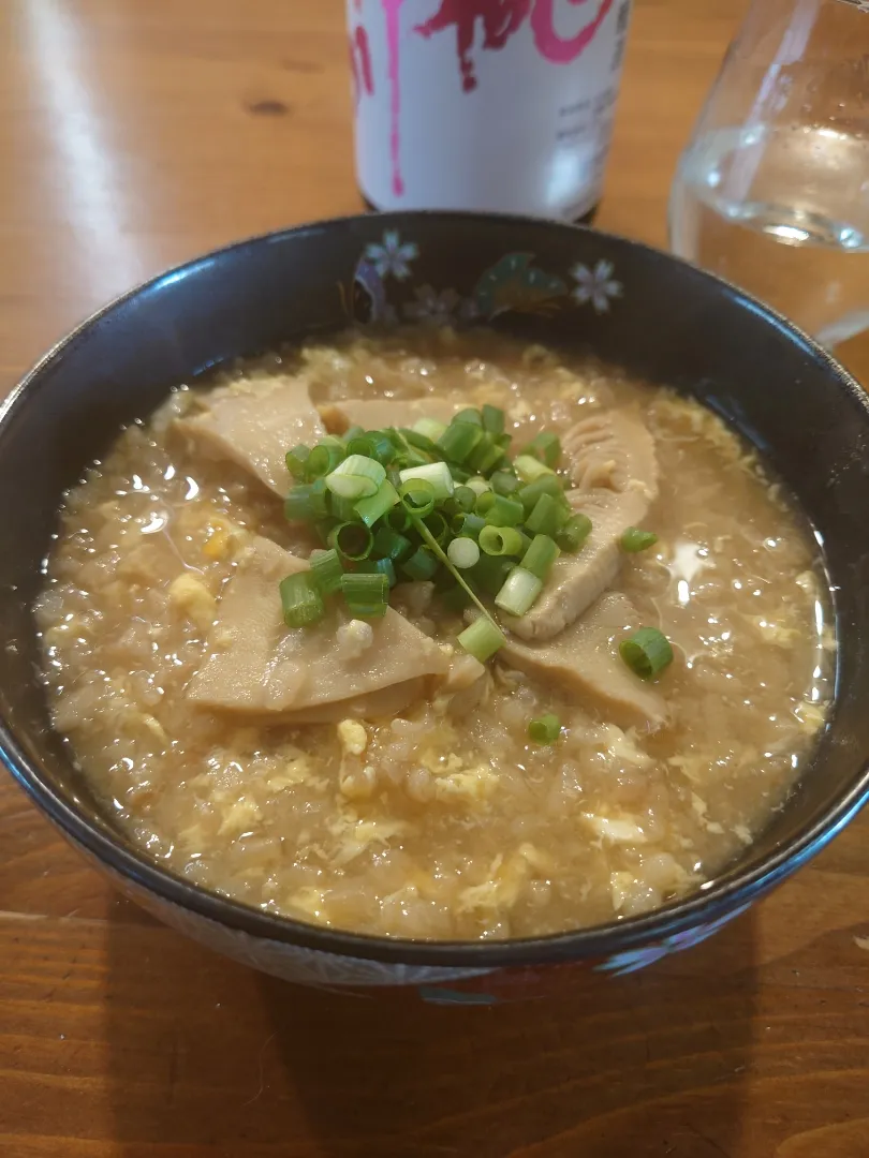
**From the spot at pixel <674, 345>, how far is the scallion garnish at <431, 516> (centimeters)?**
about 7.3 cm

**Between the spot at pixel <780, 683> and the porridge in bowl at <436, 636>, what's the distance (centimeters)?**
about 5.8 cm

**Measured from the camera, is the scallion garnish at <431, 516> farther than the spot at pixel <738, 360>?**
no

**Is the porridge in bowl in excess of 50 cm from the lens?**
no

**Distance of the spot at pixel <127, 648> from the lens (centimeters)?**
about 21.6 cm

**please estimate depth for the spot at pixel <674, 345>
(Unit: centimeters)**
about 26.0 cm

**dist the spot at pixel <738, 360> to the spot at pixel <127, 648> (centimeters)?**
about 12.4 cm

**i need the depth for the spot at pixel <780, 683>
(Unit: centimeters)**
about 22.1 cm

